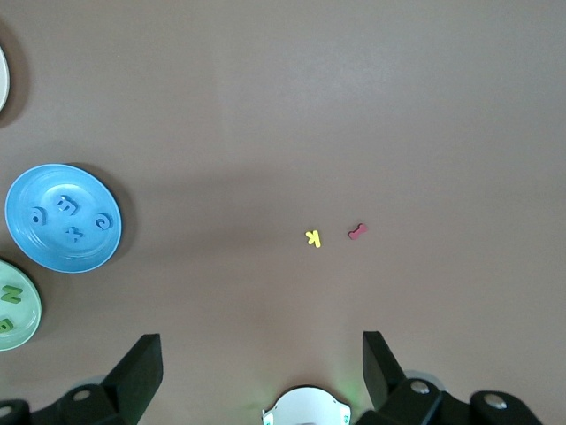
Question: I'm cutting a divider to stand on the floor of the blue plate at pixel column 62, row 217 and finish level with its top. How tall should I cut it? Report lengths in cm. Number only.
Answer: 1.7

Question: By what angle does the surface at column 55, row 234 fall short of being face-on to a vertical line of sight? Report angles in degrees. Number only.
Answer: 3

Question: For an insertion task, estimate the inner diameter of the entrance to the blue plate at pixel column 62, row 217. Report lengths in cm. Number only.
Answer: 18.4

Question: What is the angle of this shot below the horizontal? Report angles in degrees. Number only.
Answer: 74

